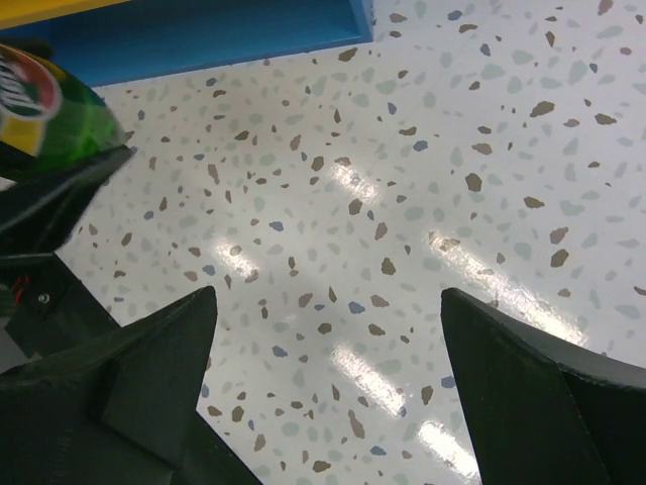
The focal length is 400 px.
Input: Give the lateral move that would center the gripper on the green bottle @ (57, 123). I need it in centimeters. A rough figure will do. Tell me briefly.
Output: Around 14 centimeters to the left.
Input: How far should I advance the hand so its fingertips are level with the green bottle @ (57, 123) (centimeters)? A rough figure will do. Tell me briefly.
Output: 9 centimeters ahead.
